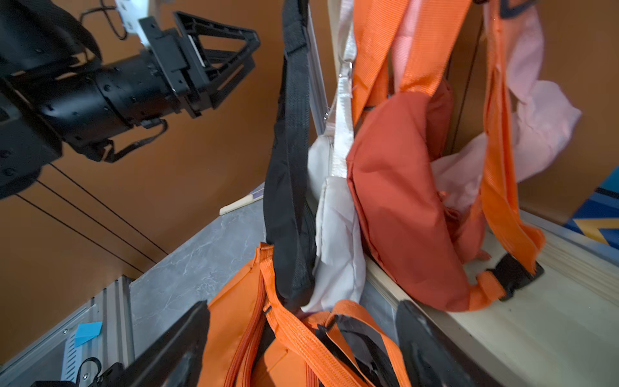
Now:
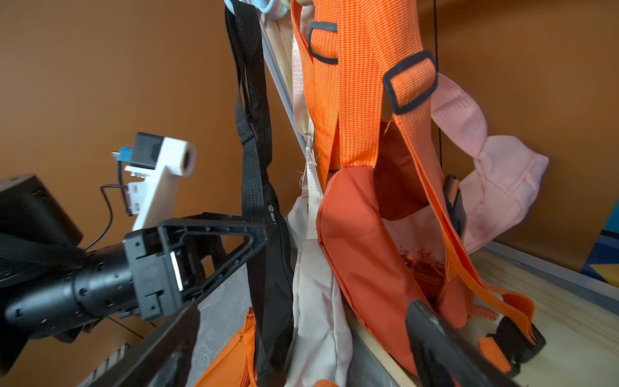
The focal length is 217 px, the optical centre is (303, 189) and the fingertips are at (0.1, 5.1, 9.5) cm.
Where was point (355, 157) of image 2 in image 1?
[416, 80]
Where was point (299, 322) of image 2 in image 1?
[323, 251]
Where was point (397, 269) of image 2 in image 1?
[432, 202]
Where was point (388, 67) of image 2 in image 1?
out of view
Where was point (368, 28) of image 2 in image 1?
out of view
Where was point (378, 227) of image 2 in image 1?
[425, 159]
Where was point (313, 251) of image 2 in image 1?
[338, 186]
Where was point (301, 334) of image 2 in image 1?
[324, 261]
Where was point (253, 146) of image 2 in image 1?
[303, 57]
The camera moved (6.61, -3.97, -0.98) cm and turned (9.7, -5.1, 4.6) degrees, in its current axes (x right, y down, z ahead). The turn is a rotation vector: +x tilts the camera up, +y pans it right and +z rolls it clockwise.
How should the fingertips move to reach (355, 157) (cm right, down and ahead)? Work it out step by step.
Same point in image 1: (416, 80)
Lens distortion: small
Corrected for the turn = (416, 80) rotated by (-9.7, 5.1, -4.6) degrees = (425, 110)
Parallax in x = 425 - 355 = 70 px
Pixels from centre = 425 - 303 = 122 px
Depth = (focal length * move right - pixels from centre * move ahead) / parallax = (217 * 6.61 - 122 * (-0.98)) / 70 = (1434.37 - (-119.56)) / 70 = 1553.93 / 70 = 22.2 cm
Right of the camera ~ 5.3 cm
Down from the camera ~ -3.1 cm
From the fingertips = (right, down, depth) - fingertips = (5.3, -3.1, 22.2) - (0.1, 5.1, 9.5) = (5.2, -8.2, 12.7) cm
Between the fingers? no
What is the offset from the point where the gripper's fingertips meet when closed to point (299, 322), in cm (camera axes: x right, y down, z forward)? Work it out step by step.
Same point in image 1: (323, 251)
Lens distortion: small
Corrected for the turn = (323, 251) rotated by (-9.7, 5.1, -4.6) degrees = (352, 292)
Parallax in x = 352 - 299 = 53 px
Pixels from centre = 352 - 303 = 49 px
Depth = (focal length * move right - pixels from centre * move ahead) / parallax = (217 * 6.61 - 49 * (-0.98)) / 53 = (1434.37 - (-48.02)) / 53 = 1482.39 / 53 = 28.0 cm
Right of the camera ~ -0.4 cm
Down from the camera ~ 16.1 cm
From the fingertips = (right, down, depth) - fingertips = (-0.4, 16.1, 28.0) - (0.1, 5.1, 9.5) = (-0.5, 11.0, 18.5) cm
Between the fingers? no
